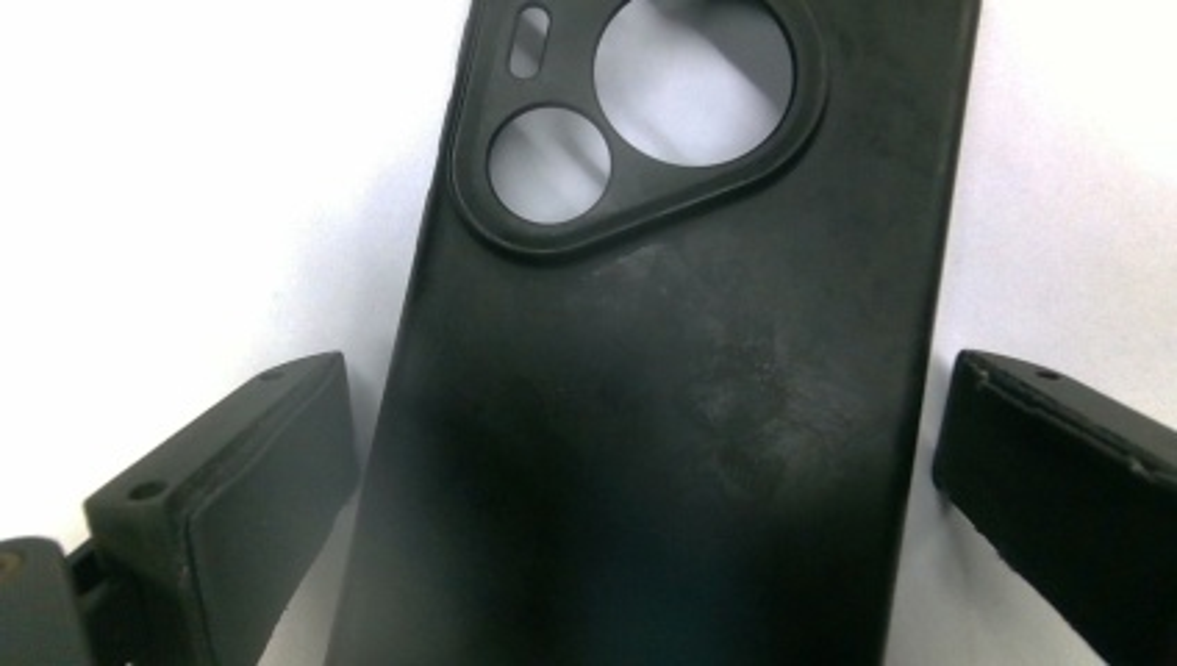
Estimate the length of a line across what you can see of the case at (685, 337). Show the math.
Actual size ≈ 7.2 cm
Edge pixels: (406, 296), (922, 372)
Size in the image = sqrt((922 - 406)^2 + (372 - 296)^2) = 522 px
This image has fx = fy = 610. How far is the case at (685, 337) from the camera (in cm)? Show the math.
Distance from the camera = focal length * actual size / size in the image = 610 * 7.2 / 522 = 8.4 cm
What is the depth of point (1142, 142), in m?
0.098
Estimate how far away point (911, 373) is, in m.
0.081
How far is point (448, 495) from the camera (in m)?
0.075
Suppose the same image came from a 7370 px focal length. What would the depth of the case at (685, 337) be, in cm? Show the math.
Distance from the camera = focal length * actual size / size in the image = 7370 * 7.2 / 522 = 101.7 cm
